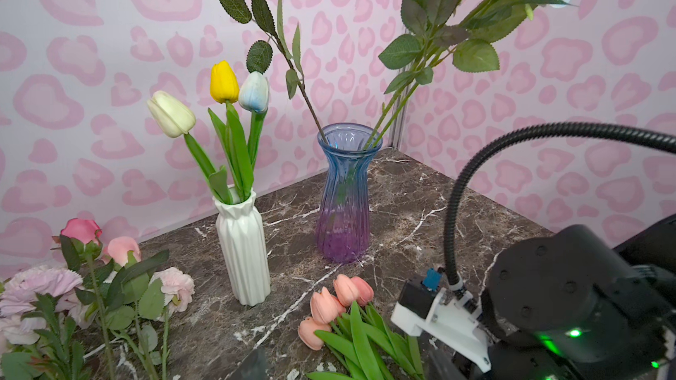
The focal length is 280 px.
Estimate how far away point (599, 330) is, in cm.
15.4
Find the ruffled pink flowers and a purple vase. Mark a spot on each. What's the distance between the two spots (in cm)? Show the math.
Ruffled pink flowers: pixel (39, 286), depth ~ 32.7 cm
Purple vase: pixel (345, 199), depth ~ 45.8 cm
Difference in the image plane ~ 37.4 cm
Depth difference = 45.8 - 32.7 = 13.1 cm
Distance = sqrt(difference in the image plane**2 + depth difference**2) = sqrt(37.4**2 + 13.1**2) = 39.6 cm
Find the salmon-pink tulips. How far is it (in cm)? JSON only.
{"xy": [322, 307], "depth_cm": 40.0}
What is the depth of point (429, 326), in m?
0.246
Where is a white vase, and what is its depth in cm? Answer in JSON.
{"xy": [243, 255], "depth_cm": 38.3}
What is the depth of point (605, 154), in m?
0.576
